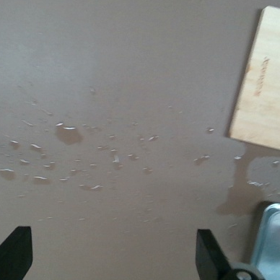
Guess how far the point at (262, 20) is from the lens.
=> approx. 501 mm
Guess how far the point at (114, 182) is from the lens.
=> approx. 546 mm
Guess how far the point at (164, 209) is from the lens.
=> approx. 554 mm
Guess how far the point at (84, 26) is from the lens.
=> approx. 509 mm
